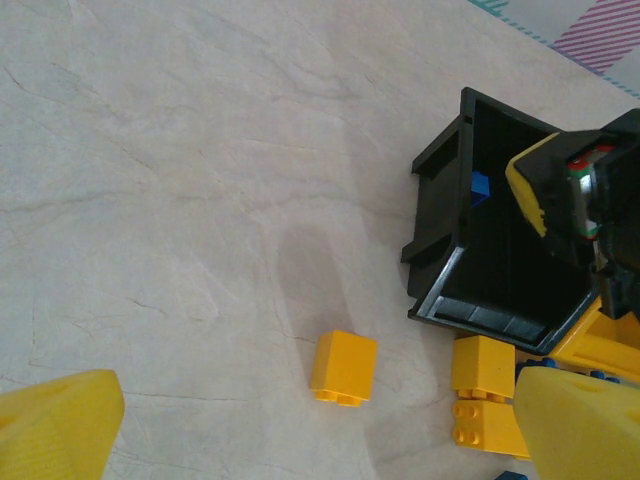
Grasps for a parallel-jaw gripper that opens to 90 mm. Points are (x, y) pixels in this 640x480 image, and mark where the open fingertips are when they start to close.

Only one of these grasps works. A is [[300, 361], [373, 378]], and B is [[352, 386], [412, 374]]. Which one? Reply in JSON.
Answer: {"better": "A", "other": "finger_hits_object"}

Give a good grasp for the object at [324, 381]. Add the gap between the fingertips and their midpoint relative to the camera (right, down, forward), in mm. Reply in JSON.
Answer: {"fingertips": [[326, 430], [333, 314]], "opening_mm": 76, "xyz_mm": [11, 88, 269]}

